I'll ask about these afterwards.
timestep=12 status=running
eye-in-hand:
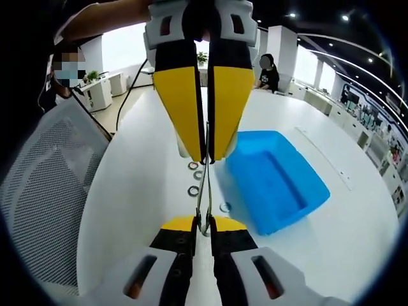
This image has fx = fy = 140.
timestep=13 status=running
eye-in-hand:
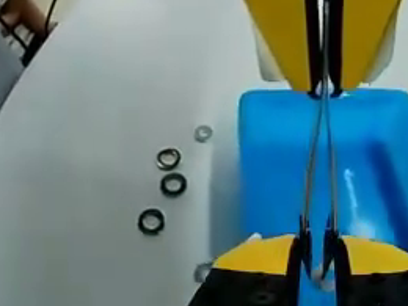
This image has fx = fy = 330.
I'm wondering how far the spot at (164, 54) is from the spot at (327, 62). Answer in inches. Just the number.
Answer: 11.4
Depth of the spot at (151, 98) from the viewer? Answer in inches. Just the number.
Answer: 11.6
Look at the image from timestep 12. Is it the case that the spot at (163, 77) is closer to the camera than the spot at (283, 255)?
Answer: yes
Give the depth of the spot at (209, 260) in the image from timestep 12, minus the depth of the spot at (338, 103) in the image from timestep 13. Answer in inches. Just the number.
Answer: -3.5
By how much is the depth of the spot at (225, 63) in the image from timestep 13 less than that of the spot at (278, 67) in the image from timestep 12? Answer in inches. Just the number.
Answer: 102.2
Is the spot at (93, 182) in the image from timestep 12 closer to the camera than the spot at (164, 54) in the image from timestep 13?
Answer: yes
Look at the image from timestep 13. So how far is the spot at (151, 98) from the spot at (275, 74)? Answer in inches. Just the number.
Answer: 9.3
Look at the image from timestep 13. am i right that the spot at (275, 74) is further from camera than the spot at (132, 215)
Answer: no
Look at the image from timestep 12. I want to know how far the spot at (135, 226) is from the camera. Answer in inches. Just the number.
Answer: 5.6
